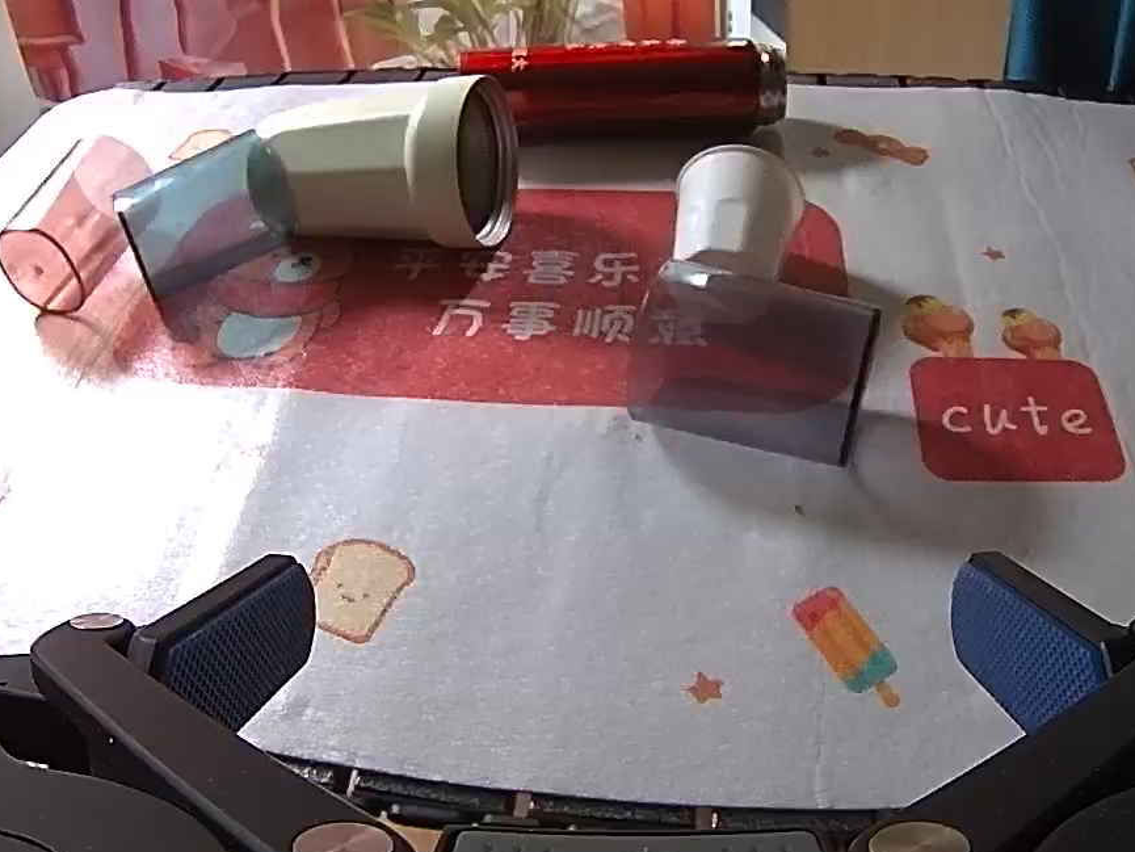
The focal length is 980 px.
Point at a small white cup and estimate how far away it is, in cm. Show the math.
Location: (732, 213)
Edges: (674, 195), (800, 222)
Size in the image = sqrt((800 - 674)^2 + (222 - 195)^2) = 129 px
Actual size ≈ 6.1 cm
Distance = focal length * actual size / size in the image = 980 * 6.1 / 129 = 46.3 cm
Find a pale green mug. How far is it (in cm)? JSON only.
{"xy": [406, 173], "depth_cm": 46.8}
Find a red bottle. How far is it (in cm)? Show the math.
Location: (640, 82)
Edges: (620, 44), (623, 137)
Size in the image = sqrt((623 - 620)^2 + (137 - 44)^2) = 93 px
Actual size ≈ 5.8 cm
Distance = focal length * actual size / size in the image = 980 * 5.8 / 93 = 61.1 cm
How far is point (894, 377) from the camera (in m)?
0.43
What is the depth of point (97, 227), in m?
0.47
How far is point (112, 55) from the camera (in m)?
1.33
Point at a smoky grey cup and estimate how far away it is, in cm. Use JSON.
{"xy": [757, 377], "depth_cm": 37.1}
